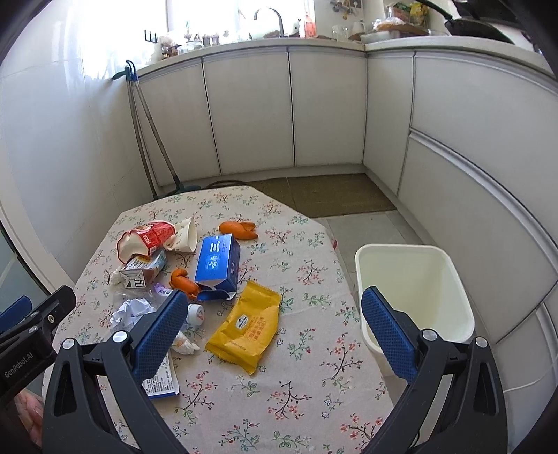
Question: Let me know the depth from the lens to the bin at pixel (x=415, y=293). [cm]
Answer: 43.5

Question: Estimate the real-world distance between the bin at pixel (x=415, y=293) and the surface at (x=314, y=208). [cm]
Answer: 61.5

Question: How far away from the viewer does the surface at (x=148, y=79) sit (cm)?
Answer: 73.3

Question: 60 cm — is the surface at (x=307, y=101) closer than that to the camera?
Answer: No

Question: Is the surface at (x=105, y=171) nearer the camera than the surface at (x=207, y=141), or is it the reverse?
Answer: surface at (x=105, y=171)

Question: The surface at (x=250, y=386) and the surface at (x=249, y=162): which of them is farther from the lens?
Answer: surface at (x=249, y=162)

